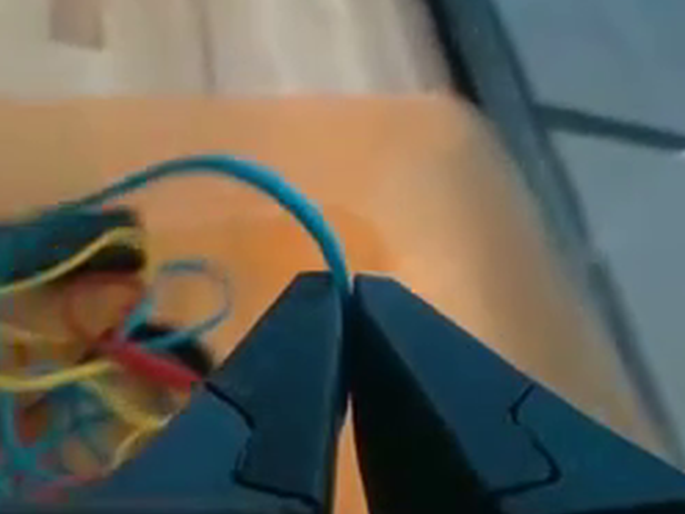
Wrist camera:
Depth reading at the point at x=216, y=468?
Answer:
Roughly 6.3 centimeters from the viewpoint.
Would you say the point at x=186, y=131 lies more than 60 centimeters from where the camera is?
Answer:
no
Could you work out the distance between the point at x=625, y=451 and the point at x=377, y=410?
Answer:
3.0 centimeters or so.
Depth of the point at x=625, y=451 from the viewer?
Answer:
7.0 centimeters or so.
